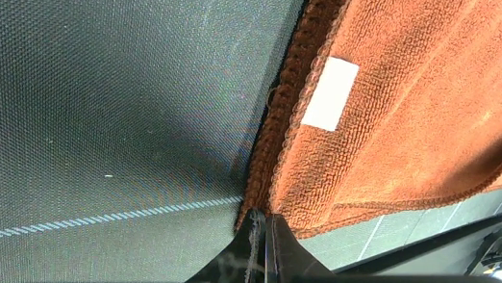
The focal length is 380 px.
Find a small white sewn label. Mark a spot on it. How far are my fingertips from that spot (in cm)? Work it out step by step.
Where the fingertips would meet: pixel (265, 219), depth: about 14.9 cm
Small white sewn label: pixel (329, 92), depth: about 13.5 cm
Forward = object depth - fingertip depth = 13.5 - 14.9 = -1.4 cm
Right of the fingertips: about 2.3 cm
Down from the fingertips: about -4.7 cm
Straight-line distance = sqrt(forward^2 + right^2 + down^2) = sqrt((-1.4)^2 + 2.3^2 + (-4.7)^2) = 5.4 cm
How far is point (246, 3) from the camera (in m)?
0.106
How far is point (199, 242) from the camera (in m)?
0.154
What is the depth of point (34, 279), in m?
0.119
